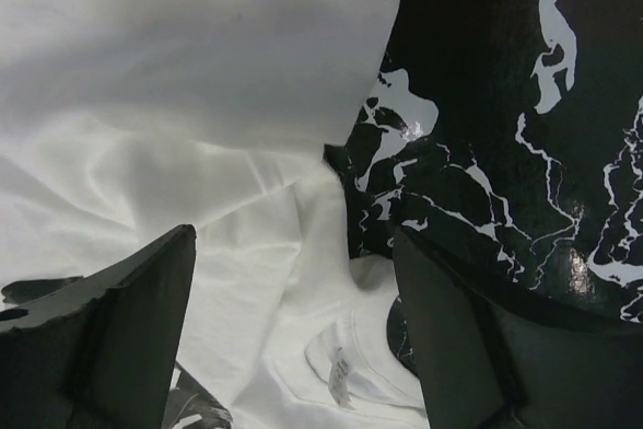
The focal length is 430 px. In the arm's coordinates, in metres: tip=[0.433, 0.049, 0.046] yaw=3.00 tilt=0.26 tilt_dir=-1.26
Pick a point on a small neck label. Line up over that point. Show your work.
Small neck label: pixel (337, 369)
Going straight down, the gripper lands at: (301, 184)
Error right in the image ≈ 0.021 m
Error up in the image ≈ -0.147 m
Image right, in the arm's axes = (cos(yaw), sin(yaw)) = (cos(3.00), sin(3.00)) = (-0.990, 0.141)
Image up, in the arm's axes = (-sin(yaw), cos(yaw)) = (-0.141, -0.990)
Move = error right × image right + error up × image up = 0.021 × (-0.990, 0.141) + (-0.147) × (-0.141, -0.990) = (0.000, 0.148) m
New position = tip + move = (0.433, 0.049) + (0.000, 0.148) = (0.433, 0.197) m
Distance to move = √(0.000² + 0.148²) = 0.148 m
Lined up already (within 0.02 m)? 0.148 ≥ 0.02, so no
